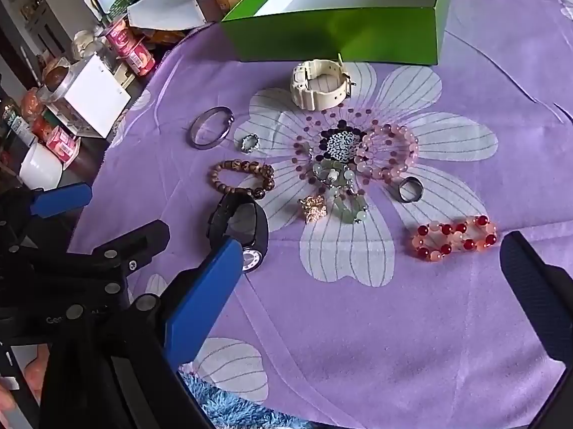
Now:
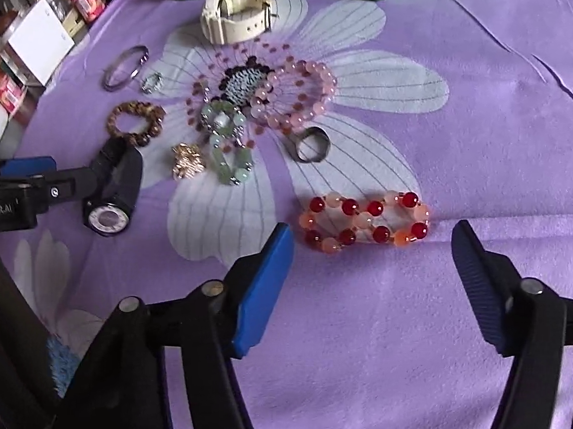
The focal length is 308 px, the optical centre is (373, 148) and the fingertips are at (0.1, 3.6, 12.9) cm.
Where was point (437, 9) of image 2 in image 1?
[478, 69]
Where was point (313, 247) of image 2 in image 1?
[424, 259]
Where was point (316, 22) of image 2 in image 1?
[387, 88]
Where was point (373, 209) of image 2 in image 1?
[460, 229]
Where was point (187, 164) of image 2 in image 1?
[315, 212]
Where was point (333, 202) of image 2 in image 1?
[434, 228]
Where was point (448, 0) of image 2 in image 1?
[485, 59]
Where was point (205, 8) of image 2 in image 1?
[295, 81]
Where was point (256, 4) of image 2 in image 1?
[331, 72]
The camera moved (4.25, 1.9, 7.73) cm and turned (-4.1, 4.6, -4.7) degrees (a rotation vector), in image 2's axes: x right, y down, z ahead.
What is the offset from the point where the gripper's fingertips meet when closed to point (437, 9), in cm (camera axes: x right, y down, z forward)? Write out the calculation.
Match in image 1: (478, 69)
Lens distortion: too large to triangulate
Depth: about 23.8 cm
Right of the camera: about 5.5 cm
Down from the camera: about -11.8 cm
From the fingertips = (right, down, depth) - fingertips = (5.5, -11.8, 23.8) - (0.1, 3.6, 12.9) = (5.4, -15.4, 10.9) cm
Between the fingers? no
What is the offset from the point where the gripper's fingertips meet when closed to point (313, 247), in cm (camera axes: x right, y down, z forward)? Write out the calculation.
Match in image 1: (424, 259)
Lens distortion: small
Corrected for the turn = (424, 259) rotated by (4.1, -4.6, 4.7) degrees = (390, 237)
Parallax in x = 390 - 313 = 77 px
Pixels from centre = 390 - 373 = 17 px
Depth = (focal length * move right - pixels from centre * move ahead) / parallax = (308 * 4.25 - 17 * 7.73) / 77 = (1309 - 131.41) / 77 = 1177.59 / 77 = 15.3 cm
Right of the camera: about -3.1 cm
Down from the camera: about 5.2 cm
From the fingertips = (right, down, depth) - fingertips = (-3.1, 5.2, 15.3) - (0.1, 3.6, 12.9) = (-3.2, 1.6, 2.4) cm
Between the fingers? no
